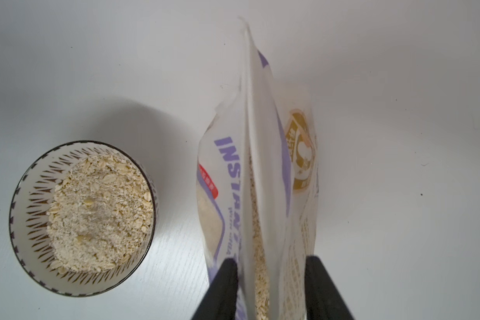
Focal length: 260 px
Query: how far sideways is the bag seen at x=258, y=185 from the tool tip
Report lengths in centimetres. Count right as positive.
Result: -0.6
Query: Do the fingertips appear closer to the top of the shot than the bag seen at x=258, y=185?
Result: No.
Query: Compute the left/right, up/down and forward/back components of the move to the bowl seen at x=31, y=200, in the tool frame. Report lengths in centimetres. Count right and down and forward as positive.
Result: [-20.8, 6.3, 10.7]
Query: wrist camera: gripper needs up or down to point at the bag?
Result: up
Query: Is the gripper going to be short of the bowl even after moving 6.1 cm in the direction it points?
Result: Yes.
